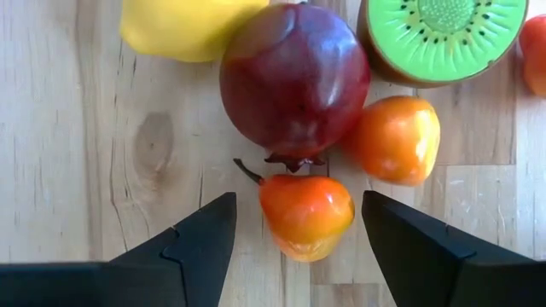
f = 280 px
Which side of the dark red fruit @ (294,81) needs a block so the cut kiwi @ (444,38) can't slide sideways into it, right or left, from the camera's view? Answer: Right.
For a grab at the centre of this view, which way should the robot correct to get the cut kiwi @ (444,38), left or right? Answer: Right.
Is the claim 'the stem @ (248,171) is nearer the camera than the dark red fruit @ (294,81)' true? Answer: No.
